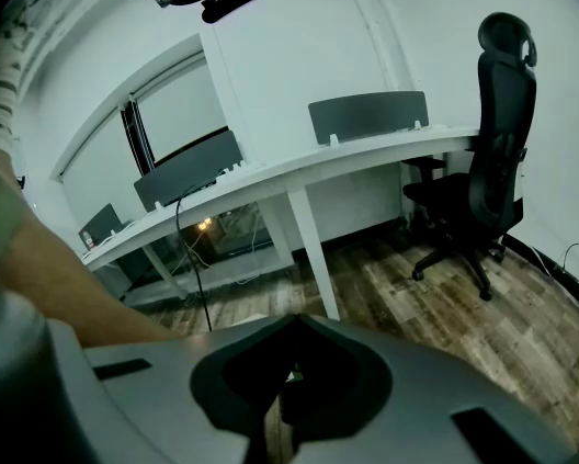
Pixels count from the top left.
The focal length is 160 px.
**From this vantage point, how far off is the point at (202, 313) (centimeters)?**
Its depth is about 107.7 cm.

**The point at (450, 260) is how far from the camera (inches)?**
Looks like 30.2 in.

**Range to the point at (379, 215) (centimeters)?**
Maybe 118.3 cm.

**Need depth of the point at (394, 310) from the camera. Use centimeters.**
Maybe 68.1 cm.

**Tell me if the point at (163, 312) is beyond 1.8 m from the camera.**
no

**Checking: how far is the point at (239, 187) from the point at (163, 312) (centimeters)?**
About 151.0 cm, straight-line.

